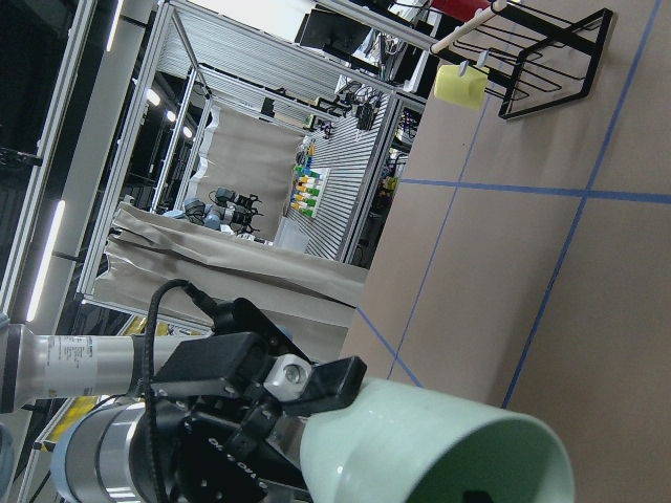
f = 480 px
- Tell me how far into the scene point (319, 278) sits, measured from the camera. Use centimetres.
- 194.1 cm
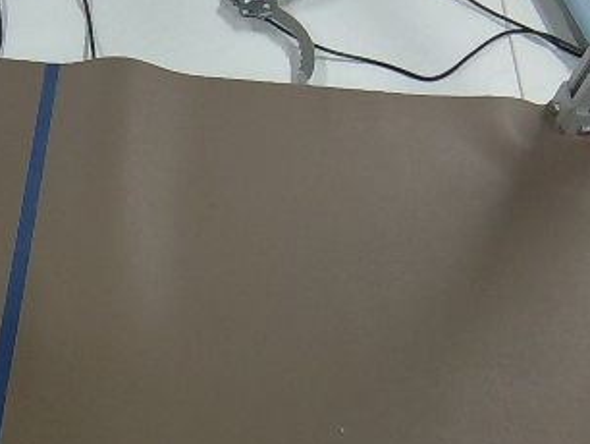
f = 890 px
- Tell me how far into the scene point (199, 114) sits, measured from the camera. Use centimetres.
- 63.5 cm
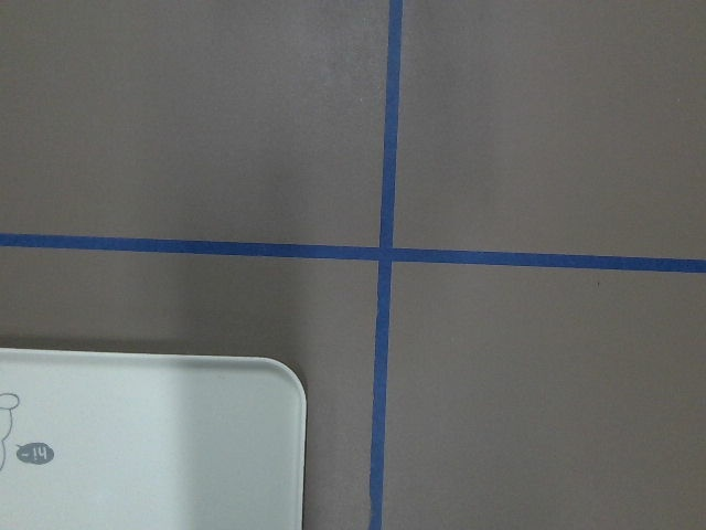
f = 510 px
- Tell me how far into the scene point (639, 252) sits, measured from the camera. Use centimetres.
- 39.0 cm
